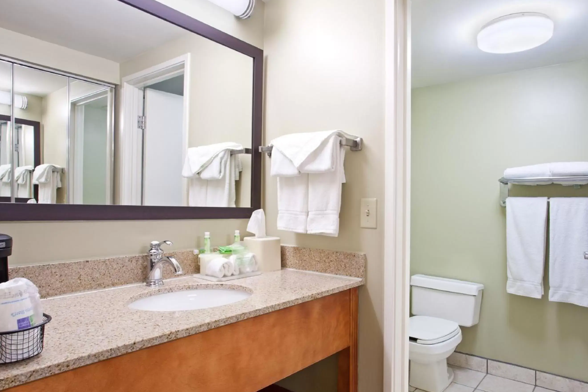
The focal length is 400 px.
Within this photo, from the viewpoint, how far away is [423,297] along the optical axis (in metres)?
2.89

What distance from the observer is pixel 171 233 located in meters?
1.58

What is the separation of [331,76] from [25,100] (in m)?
1.10

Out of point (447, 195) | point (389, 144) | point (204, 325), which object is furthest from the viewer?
point (447, 195)

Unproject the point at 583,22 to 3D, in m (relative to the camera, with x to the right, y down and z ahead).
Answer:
(1.46, -0.87, 1.97)

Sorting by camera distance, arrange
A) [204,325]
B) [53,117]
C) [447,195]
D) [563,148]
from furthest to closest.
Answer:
[447,195]
[563,148]
[53,117]
[204,325]

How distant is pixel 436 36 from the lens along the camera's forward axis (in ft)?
7.21

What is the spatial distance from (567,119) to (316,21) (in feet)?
5.86

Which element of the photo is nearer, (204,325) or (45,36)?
(204,325)

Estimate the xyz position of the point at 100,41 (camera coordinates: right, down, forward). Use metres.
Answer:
(-0.66, -0.53, 1.38)

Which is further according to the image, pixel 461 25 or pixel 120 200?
pixel 461 25

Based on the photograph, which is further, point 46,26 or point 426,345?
point 426,345

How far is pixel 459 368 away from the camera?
9.38 ft

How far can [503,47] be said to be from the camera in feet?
6.87

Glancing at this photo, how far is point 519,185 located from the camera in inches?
103

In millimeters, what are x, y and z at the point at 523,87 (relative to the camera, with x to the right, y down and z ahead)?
(1536, -730, 2639)

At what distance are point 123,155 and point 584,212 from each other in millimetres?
2500

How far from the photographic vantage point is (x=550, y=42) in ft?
7.25

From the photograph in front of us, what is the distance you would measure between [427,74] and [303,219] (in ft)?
5.80

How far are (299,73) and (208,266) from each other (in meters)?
0.94

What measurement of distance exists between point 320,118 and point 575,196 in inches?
70.7

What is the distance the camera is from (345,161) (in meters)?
1.66

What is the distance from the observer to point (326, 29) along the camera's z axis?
5.70 ft
